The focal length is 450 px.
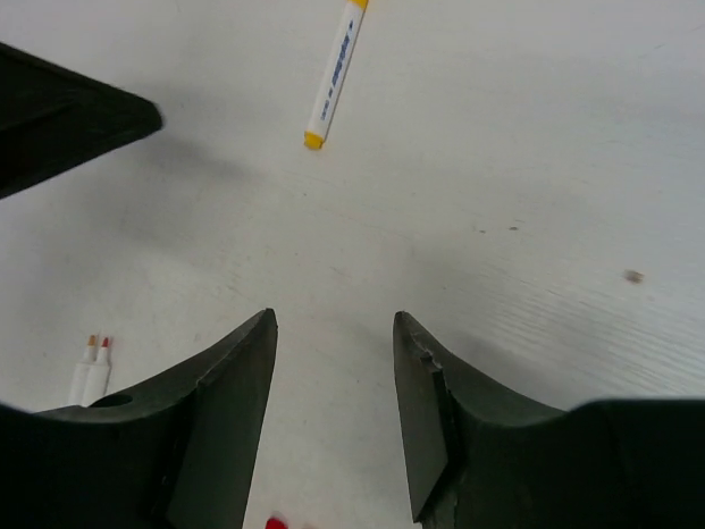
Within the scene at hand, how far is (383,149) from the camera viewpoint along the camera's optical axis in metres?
0.26

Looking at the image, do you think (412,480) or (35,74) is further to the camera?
(35,74)

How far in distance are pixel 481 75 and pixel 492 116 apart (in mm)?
26

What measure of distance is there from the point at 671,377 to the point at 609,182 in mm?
89

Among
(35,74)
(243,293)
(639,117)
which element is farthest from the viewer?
(243,293)

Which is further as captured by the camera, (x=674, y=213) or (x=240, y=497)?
(x=674, y=213)

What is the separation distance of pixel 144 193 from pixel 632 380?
1.118 feet

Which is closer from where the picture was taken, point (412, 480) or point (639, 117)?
point (412, 480)

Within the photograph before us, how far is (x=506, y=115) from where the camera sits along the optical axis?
0.23 meters

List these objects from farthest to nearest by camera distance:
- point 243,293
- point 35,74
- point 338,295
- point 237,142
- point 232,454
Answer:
point 237,142 → point 243,293 → point 338,295 → point 35,74 → point 232,454

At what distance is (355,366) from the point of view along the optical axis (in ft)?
0.80

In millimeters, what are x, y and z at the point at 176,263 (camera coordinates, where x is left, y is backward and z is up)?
(126, -318, 0)

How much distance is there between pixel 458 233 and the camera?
0.762 feet

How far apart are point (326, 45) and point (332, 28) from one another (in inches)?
0.48

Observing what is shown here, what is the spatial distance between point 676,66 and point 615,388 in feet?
0.49

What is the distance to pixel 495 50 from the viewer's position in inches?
9.50

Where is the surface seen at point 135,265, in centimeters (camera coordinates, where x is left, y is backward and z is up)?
(16.5, -33.7, 0.0)

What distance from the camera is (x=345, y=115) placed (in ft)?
0.91

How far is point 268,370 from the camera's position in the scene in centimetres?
14.3

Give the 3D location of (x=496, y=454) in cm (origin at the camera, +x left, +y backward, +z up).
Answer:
(-1.6, -4.9, -2.1)

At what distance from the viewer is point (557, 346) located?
0.20 m

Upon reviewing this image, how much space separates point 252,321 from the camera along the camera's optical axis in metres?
0.13
